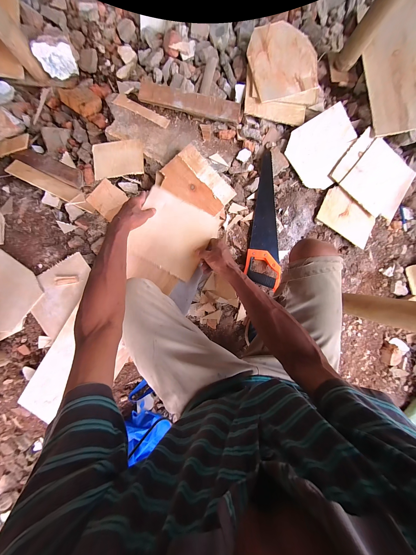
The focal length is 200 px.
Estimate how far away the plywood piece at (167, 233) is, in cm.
55.9
